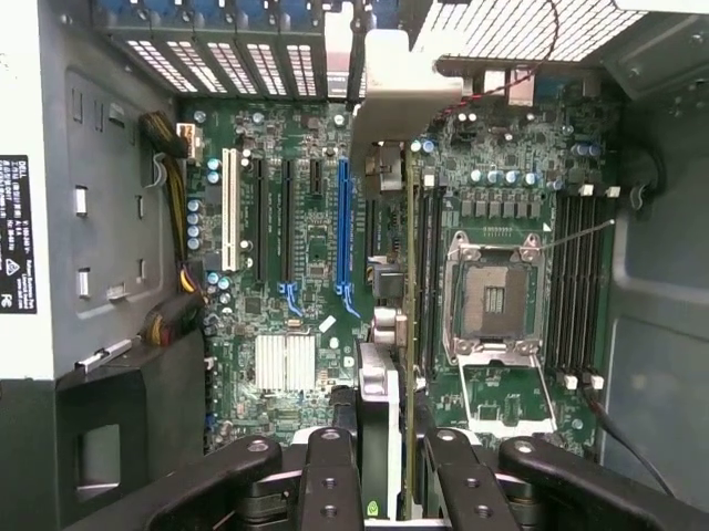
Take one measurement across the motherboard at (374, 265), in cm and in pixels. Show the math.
True span ≈ 30.6 cm
Opposite edges: (202, 263), (609, 268)
Span in pixels = √((609 - 202)² + (268 - 263)²) = 407 px
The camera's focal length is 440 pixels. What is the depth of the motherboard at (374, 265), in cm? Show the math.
Depth = focal length · true span / span in pixels = 440 · 30.6 / 407 = 33.1 cm
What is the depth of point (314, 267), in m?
0.324
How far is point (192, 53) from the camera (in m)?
0.231
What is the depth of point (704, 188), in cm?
25.5
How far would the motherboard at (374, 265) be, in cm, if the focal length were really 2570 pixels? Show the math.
Depth = focal length · true span / span in pixels = 2570 · 30.6 / 407 = 193.2 cm
